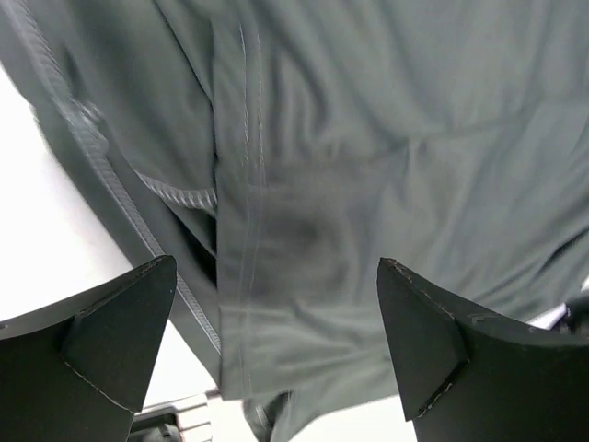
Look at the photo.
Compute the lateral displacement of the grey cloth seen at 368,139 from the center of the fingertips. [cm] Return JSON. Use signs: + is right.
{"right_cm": 5}

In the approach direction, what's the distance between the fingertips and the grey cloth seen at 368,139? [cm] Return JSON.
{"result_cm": 7}

